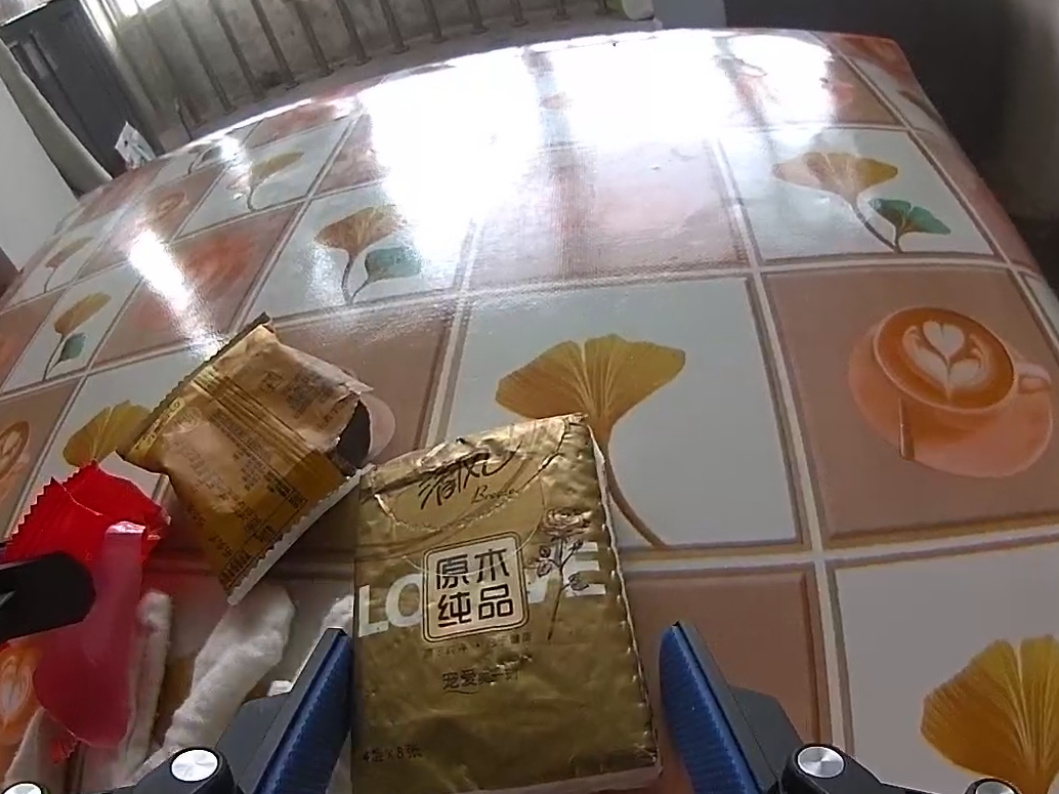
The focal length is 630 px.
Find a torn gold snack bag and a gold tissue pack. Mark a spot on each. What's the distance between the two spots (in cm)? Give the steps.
Torn gold snack bag: pixel (256, 455), depth ≈ 15.5 cm
Gold tissue pack: pixel (502, 609), depth ≈ 10.7 cm
Offset across the image ≈ 7.2 cm
Depth offset = 15.5 − 10.7 = 4.8 cm
Total distance = √(offset across the image² + depth offset²) = √(7.2² + 4.8²) = 8.7 cm
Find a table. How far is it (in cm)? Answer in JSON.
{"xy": [958, 532], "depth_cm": 12.0}
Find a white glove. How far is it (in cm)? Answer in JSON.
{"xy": [251, 665], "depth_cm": 13.3}
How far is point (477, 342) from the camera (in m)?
0.188
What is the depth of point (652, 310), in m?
0.178
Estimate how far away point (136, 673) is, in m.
0.139
